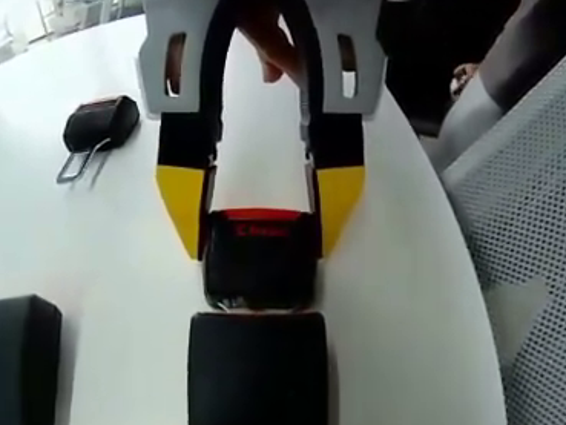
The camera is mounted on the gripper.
What's nearer the camera in this picture, the surface at x=523, y=233 or the surface at x=422, y=379?
the surface at x=422, y=379
Who's closer to the camera, the surface at x=2, y=316 or the surface at x=83, y=82?
the surface at x=2, y=316
From the camera, how far is the surface at x=204, y=62?
12.3 cm
Quick check: how far is the surface at x=422, y=379 from the surface at x=204, y=62?
17.0 cm
For this image, determine the depth of the surface at x=459, y=261.
17.5 cm
The surface at x=83, y=82 is how far from the surface at x=459, y=261?
36.8 cm
What is the distance between the surface at x=270, y=250 and the surface at x=2, y=316, measured point to point?
12.6 cm
